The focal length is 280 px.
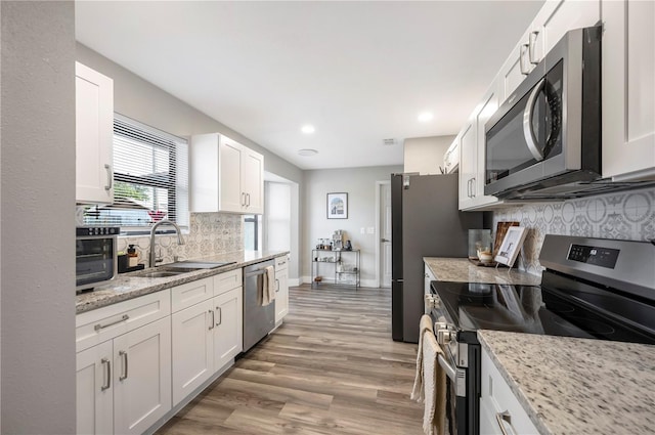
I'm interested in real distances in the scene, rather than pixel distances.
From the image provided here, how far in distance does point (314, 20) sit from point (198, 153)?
1.71 m

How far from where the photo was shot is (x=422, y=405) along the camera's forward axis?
1900 millimetres

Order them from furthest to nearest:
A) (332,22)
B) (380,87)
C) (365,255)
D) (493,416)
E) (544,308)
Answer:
(365,255), (380,87), (332,22), (544,308), (493,416)

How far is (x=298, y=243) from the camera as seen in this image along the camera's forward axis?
5.60m

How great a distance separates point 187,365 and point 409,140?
3496 mm

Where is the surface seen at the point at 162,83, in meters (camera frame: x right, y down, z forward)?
(-1.38, -1.12, 2.31)

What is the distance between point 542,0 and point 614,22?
39.8 inches

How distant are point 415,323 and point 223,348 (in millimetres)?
1866

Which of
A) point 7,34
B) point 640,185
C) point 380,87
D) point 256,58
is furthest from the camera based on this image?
point 380,87

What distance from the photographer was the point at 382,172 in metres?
5.44

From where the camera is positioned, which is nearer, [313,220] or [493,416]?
[493,416]

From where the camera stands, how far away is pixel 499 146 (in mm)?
1341

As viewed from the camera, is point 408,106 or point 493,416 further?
point 408,106

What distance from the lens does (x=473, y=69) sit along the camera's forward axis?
2.07m

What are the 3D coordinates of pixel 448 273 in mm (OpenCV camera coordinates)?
(838, 389, 1902)

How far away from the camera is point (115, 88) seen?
201cm

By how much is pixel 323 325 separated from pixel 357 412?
1.56 m

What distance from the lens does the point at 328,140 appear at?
151 inches

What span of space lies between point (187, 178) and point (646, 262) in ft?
10.1

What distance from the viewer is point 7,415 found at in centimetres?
54

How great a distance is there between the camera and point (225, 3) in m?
1.45

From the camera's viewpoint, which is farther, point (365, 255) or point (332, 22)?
point (365, 255)

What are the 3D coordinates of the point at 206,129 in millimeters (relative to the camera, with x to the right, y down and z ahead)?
(-1316, -955, 2988)
